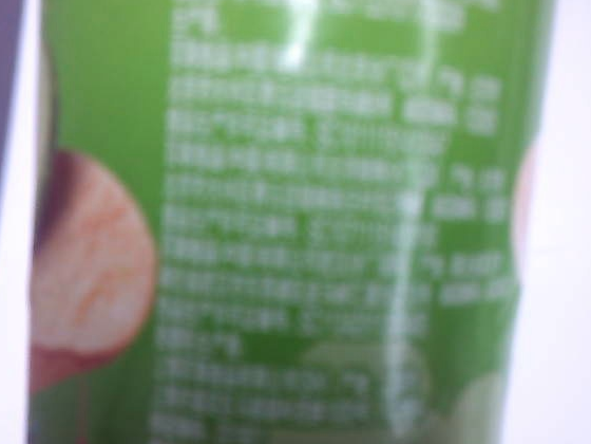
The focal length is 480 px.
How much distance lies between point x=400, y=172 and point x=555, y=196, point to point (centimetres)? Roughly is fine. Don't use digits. twenty centimetres
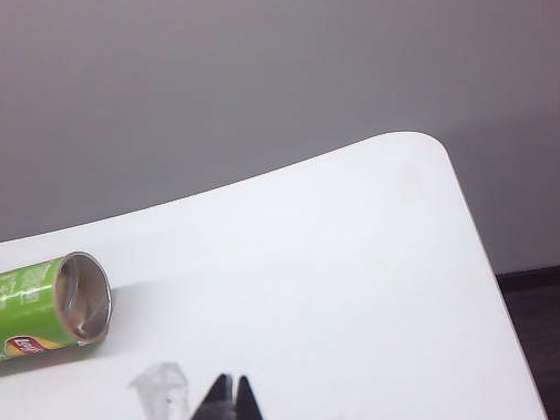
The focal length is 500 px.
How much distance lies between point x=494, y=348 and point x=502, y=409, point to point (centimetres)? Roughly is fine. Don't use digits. four centimetres
